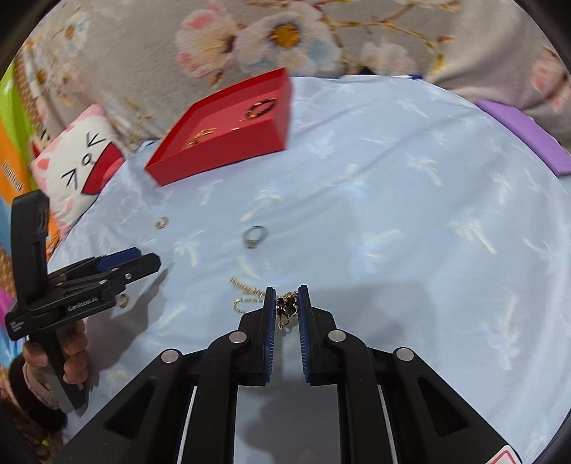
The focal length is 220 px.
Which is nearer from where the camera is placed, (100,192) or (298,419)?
(298,419)

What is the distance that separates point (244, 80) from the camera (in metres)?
0.380

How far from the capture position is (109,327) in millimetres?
176

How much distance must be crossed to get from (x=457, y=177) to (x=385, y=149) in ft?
0.303

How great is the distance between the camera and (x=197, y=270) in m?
0.194

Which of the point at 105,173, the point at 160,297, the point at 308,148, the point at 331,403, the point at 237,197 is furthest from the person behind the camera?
the point at 105,173

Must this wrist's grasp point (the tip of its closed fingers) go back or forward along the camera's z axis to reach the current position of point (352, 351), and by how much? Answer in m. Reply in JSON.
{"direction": "back", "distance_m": 0.064}

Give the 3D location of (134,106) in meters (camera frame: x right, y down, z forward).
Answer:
(-0.465, -0.408, 0.460)

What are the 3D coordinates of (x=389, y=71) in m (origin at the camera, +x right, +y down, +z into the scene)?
(0.229, -0.375, 0.346)

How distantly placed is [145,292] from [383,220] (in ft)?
0.787

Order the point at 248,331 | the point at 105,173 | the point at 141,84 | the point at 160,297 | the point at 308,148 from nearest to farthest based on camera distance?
the point at 248,331
the point at 160,297
the point at 308,148
the point at 141,84
the point at 105,173

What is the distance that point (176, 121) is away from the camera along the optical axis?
533 millimetres

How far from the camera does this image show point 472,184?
0.163 metres

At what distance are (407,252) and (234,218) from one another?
0.165 m

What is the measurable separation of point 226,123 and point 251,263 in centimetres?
34.0

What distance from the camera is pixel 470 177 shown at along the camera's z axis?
0.556ft

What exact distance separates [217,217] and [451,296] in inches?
9.04

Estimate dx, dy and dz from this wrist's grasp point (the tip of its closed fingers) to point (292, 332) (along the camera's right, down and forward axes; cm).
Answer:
(0.3, 2.4, 0.6)

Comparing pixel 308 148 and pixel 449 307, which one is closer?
pixel 449 307

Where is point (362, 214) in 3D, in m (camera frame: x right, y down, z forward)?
(0.064, -0.022, 0.180)

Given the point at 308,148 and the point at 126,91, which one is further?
the point at 126,91

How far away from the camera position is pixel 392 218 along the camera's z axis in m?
0.170

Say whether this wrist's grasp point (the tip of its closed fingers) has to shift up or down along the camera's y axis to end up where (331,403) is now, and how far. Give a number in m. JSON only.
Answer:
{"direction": "down", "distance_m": 0.057}

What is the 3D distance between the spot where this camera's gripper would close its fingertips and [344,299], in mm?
39

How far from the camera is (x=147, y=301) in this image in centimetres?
18.6

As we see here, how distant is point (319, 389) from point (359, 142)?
270 millimetres

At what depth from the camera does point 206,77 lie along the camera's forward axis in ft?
1.362
